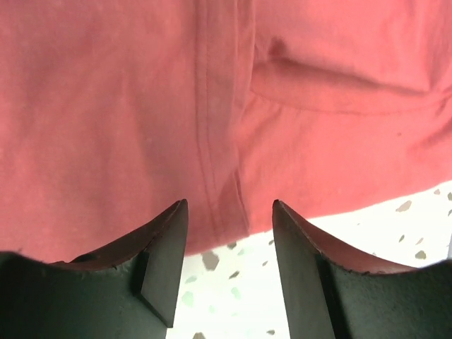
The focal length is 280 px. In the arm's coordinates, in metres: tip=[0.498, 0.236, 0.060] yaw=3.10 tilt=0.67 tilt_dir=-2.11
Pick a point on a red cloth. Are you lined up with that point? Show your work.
Red cloth: pixel (233, 106)
Going straight down, the gripper lands at: (207, 183)
Offset right in the image: about 0.018 m
Offset up in the image: about 0.050 m
Image right, in the arm's axes = (cos(yaw), sin(yaw)) = (cos(3.10), sin(3.10)) = (-0.999, 0.042)
Image up, in the arm's axes = (-sin(yaw), cos(yaw)) = (-0.042, -0.999)
Move = offset right * image right + offset up * image up = 0.018 * (-0.999, 0.042) + 0.050 * (-0.042, -0.999) = (-0.020, -0.049) m
Target = tip + move = (0.498, 0.236) + (-0.020, -0.049) = (0.478, 0.187) m
Distance to move = sqrt((-0.020)^2 + (-0.049)^2) = 0.053 m
Lined up (within 0.02 m)? 0.053 >= 0.02, so no
